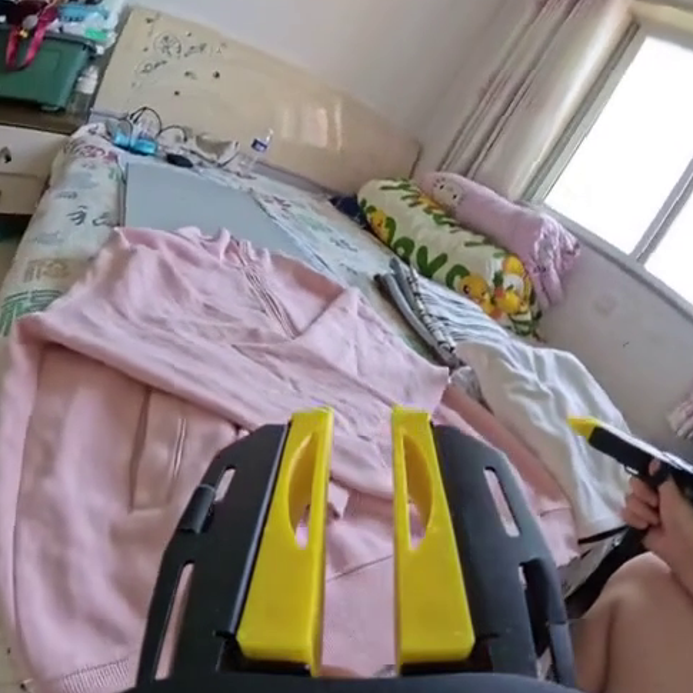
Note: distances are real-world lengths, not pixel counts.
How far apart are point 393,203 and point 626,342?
1.324 metres

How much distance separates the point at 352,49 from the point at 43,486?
271.0 cm

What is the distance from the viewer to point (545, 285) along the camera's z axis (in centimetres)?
176.0

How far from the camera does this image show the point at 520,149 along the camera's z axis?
6.710 ft

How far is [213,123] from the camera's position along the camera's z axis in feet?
6.300

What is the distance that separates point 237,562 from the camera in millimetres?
70

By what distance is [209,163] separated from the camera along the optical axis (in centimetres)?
162.9

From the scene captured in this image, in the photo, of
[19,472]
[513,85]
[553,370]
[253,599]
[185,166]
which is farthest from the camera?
[513,85]

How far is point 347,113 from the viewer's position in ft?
7.756

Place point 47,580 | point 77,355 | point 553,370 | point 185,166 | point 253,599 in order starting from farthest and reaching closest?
1. point 185,166
2. point 553,370
3. point 77,355
4. point 47,580
5. point 253,599

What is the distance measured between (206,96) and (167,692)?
236.0 centimetres

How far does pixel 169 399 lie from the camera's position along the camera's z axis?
0.324 meters

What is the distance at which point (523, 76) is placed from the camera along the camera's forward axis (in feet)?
6.643

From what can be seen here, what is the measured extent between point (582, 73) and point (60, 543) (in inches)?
111.85

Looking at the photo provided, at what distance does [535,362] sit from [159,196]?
1000 mm

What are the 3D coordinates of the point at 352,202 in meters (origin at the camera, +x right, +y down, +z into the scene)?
(0.027, -0.803, 2.169)

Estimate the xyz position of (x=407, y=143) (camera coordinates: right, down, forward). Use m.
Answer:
(0.426, -1.474, 2.705)

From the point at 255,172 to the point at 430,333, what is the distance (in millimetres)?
1648

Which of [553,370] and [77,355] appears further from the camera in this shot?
[553,370]

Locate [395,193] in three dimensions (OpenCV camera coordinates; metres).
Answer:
(0.243, -0.793, 1.998)

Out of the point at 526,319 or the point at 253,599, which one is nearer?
the point at 253,599

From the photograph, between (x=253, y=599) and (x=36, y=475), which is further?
(x=36, y=475)

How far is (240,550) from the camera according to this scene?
0.072 m
